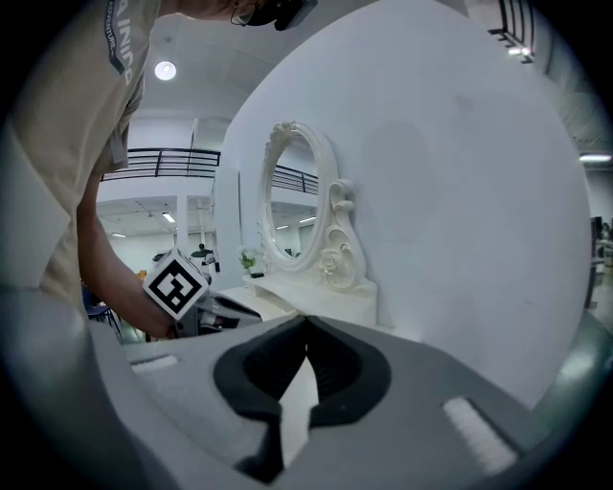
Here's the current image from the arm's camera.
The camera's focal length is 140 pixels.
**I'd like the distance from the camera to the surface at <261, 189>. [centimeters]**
81.0 centimeters

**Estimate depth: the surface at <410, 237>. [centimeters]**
29.6 centimeters

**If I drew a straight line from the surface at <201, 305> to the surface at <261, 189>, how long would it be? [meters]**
0.768 meters

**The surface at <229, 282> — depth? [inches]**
52.5 inches

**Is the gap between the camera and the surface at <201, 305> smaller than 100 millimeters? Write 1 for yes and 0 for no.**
0

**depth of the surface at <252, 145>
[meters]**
1.099 meters

